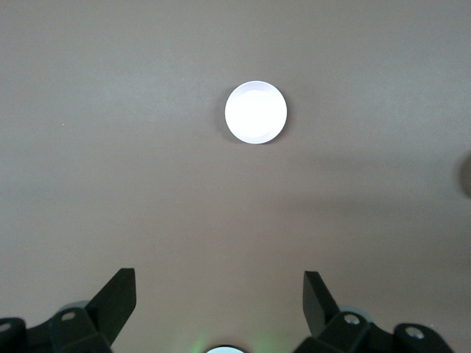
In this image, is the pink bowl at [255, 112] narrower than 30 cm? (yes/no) yes
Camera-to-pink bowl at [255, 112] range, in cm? about 59.3 cm
